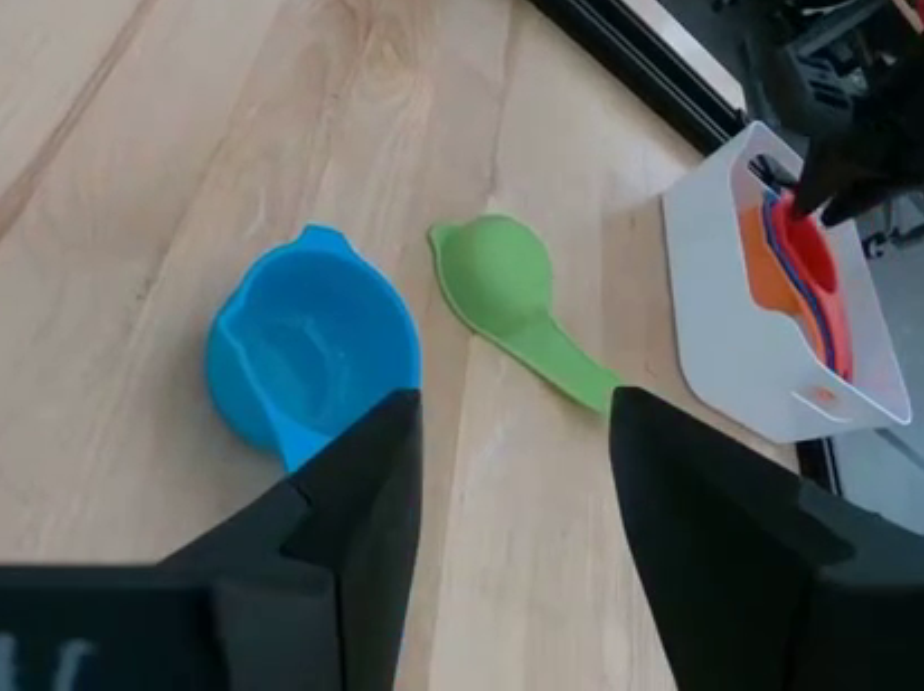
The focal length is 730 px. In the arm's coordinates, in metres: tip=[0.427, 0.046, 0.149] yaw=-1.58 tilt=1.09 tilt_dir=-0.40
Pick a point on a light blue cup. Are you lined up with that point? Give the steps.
Light blue cup: pixel (309, 361)
Spot straight below the gripper: (168, 592)
Error right in the picture ≈ 0.033 m
Error up in the picture ≈ 0.084 m
Picture right, in the arm's axes = (cos(yaw), sin(yaw)) = (cos(-1.58), sin(-1.58)) = (-0.009, -1.000)
Picture up, in the arm's axes = (-sin(yaw), cos(yaw)) = (1.000, -0.009)
Move = error right × picture right + error up × picture up = 0.033 × (-0.009, -1.000) + 0.084 × (1.000, -0.009) = (0.084, -0.034) m
Target = tip + move = (0.427, 0.046) + (0.084, -0.034) = (0.511, 0.012) m
Distance to move = √(0.084² + (-0.034)²) = 0.091 m
Lined up (within 0.02 m)? 0.091 ≥ 0.02, so no
